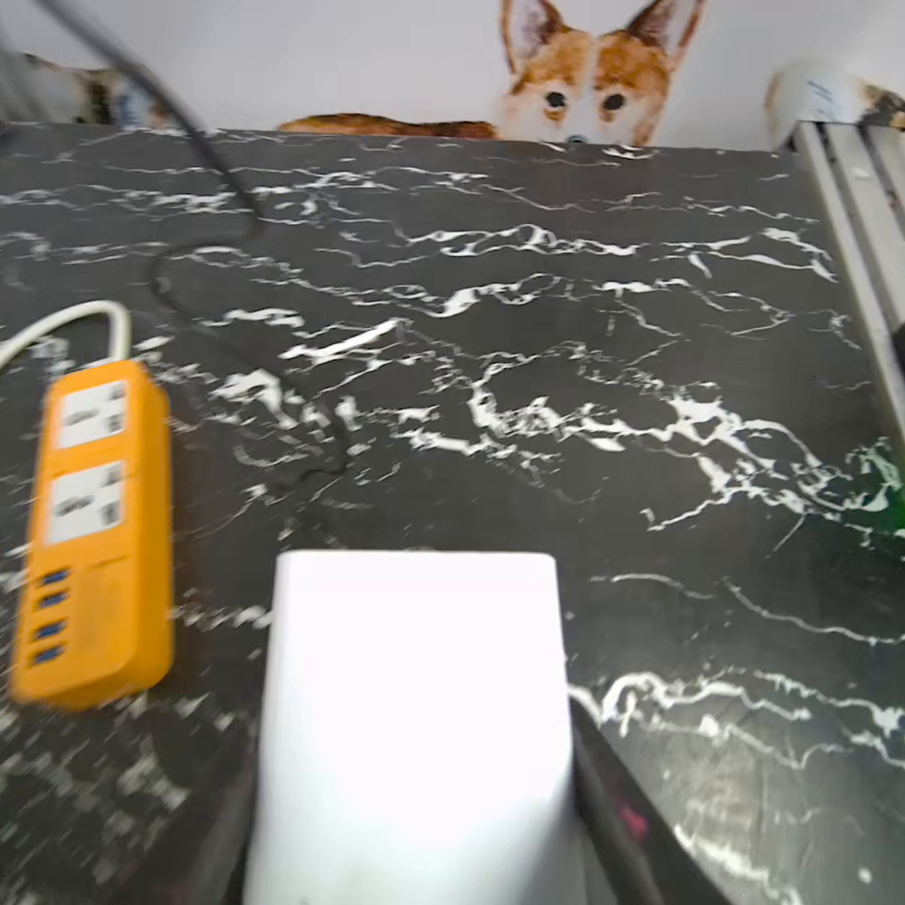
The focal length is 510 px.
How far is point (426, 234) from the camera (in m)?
0.368
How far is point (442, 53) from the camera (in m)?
0.420
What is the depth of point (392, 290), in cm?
34.2
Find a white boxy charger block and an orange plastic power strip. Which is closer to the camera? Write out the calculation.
White boxy charger block: at (415, 706), depth ≈ 7.3 cm
Orange plastic power strip: at (96, 534), depth ≈ 23.0 cm
Comparison: 7.3 < 23.0
Closer: white boxy charger block
